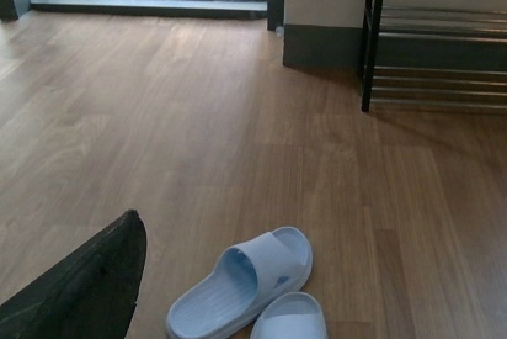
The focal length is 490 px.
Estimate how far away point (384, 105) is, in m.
1.124
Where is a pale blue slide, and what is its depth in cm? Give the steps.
Position in the image: (267, 266)
Opposite edges: (168, 333), (306, 239)
Size in pixels = sqrt((306 - 168)**2 + (333 - 239)**2) = 167 px
True size ~ 22.5 cm
Depth = focal length * true size / size in pixels = 490 * 22.5 / 167 = 66.0 cm
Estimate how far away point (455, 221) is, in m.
0.797
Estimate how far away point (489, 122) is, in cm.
106.1
